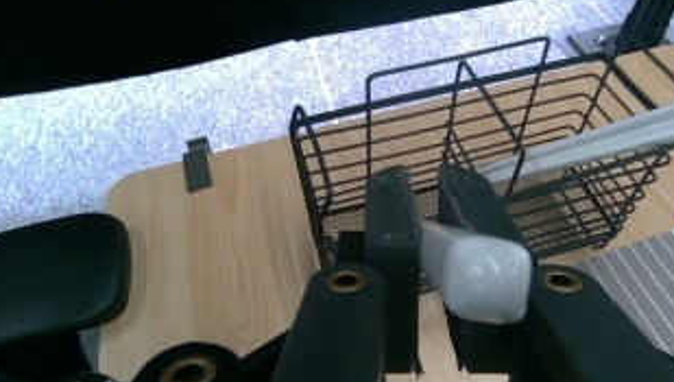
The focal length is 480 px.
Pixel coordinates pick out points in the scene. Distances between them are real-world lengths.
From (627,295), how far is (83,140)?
54.51 inches

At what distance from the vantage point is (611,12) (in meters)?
1.53

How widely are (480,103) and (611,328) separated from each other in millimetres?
413

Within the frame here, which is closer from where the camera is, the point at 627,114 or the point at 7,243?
the point at 7,243

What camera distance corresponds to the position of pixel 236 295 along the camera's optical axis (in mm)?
348

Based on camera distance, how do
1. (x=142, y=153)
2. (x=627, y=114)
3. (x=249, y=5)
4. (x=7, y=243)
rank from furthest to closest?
(x=142, y=153)
(x=249, y=5)
(x=627, y=114)
(x=7, y=243)

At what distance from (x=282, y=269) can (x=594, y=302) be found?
306mm

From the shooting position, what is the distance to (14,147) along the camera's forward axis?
4.474 ft

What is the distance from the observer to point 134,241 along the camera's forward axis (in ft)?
1.26

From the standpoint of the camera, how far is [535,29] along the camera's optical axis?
1.50m

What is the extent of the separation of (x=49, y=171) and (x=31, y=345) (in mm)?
1119

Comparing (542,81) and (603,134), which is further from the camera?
(542,81)

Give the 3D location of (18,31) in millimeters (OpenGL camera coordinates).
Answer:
(-660, 333, -1039)

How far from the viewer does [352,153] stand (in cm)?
41.9

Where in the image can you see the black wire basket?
(432, 149)

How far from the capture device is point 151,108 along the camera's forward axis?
1.41 m

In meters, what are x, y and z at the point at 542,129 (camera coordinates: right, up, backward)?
(0.187, 0.055, -0.413)

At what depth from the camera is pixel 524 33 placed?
58.76 inches
